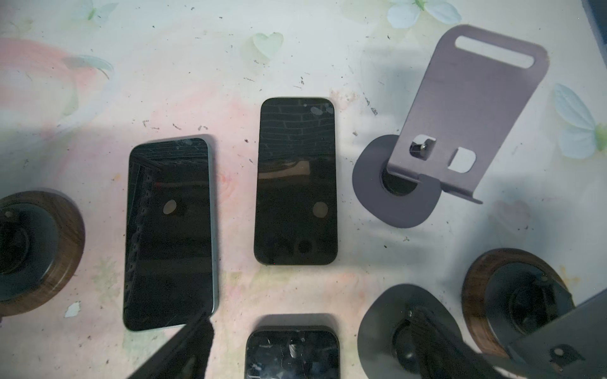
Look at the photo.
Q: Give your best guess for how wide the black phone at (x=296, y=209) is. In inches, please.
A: It measures about 2.8in.
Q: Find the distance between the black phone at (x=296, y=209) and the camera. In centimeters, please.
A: Looks like 18.9cm.
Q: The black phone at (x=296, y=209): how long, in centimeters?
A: Looks like 14.6cm.
